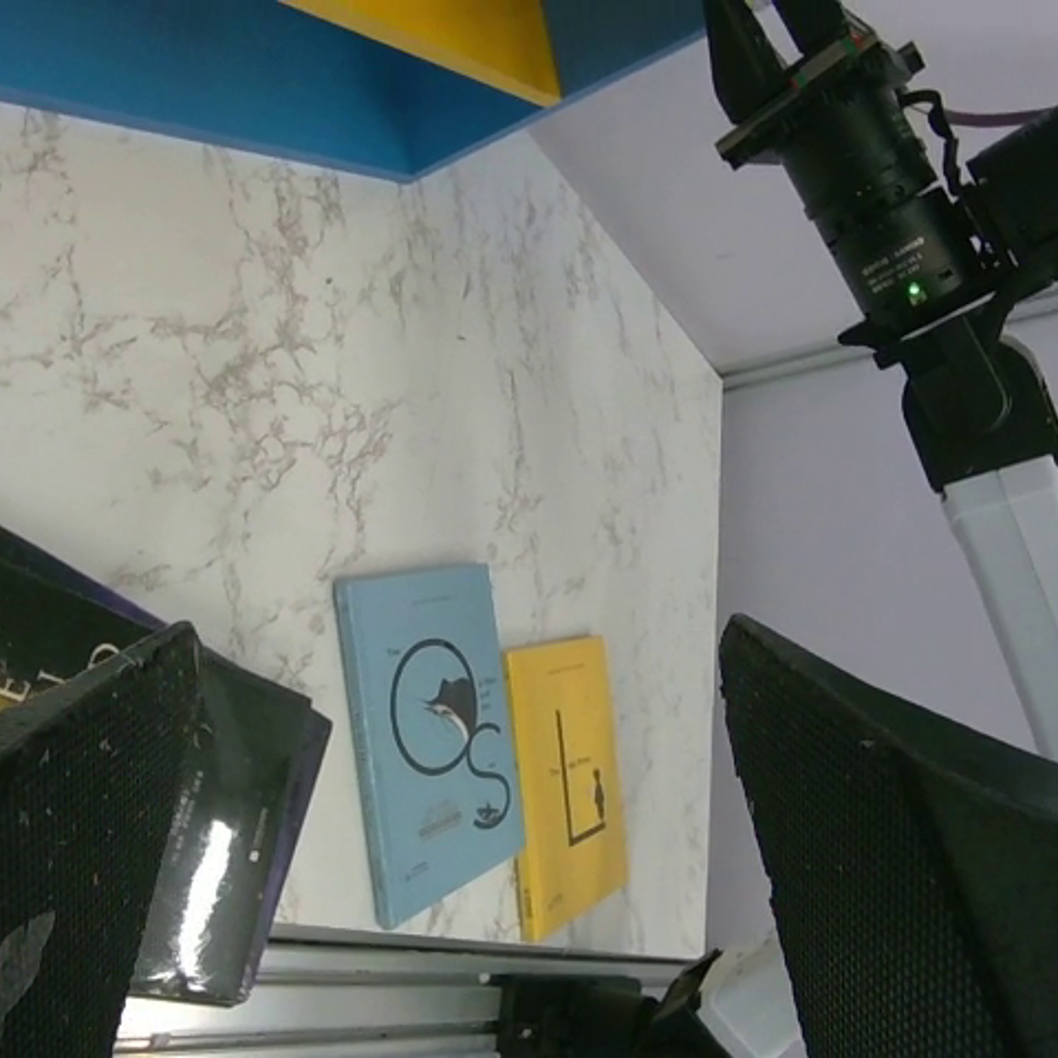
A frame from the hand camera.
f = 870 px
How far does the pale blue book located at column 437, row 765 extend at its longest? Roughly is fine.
21cm

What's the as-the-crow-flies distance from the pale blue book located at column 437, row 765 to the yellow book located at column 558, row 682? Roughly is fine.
16cm

